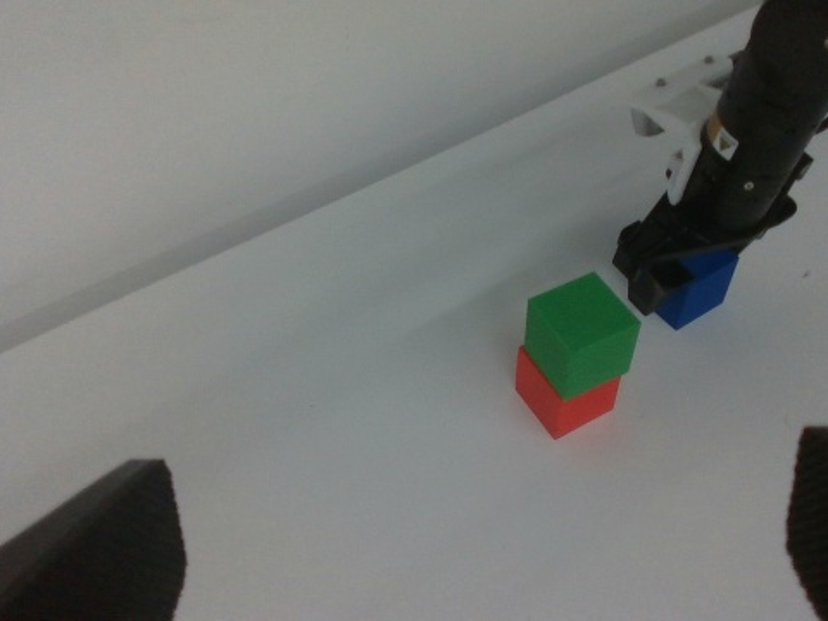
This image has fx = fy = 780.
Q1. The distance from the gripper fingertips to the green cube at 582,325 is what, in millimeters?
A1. 347 mm, roughly.

